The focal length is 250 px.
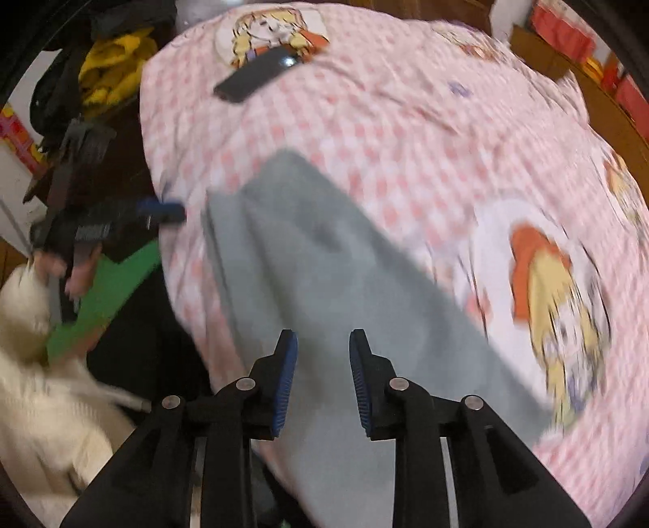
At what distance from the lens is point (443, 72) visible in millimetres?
350

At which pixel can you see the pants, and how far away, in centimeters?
(324, 284), 20.3 centimeters

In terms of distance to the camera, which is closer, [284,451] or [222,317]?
[284,451]

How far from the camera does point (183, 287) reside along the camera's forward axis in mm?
253

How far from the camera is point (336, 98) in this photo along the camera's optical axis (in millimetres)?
324

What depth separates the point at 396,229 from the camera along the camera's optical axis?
225 millimetres

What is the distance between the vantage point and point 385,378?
0.084m

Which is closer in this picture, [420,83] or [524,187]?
[524,187]

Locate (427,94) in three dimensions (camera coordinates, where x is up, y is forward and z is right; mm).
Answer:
(310, 329, 178)

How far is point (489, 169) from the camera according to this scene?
0.272 m

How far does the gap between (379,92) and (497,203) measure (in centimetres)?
25.9

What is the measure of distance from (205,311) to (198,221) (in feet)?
0.348

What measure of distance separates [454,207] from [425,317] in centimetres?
14.2

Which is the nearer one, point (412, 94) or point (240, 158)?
point (240, 158)

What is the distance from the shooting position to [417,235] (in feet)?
0.729

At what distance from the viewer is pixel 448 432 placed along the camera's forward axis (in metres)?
0.064

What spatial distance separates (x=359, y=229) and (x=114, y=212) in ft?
0.703

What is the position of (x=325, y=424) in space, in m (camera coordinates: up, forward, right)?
(-0.118, 0.167, 0.000)
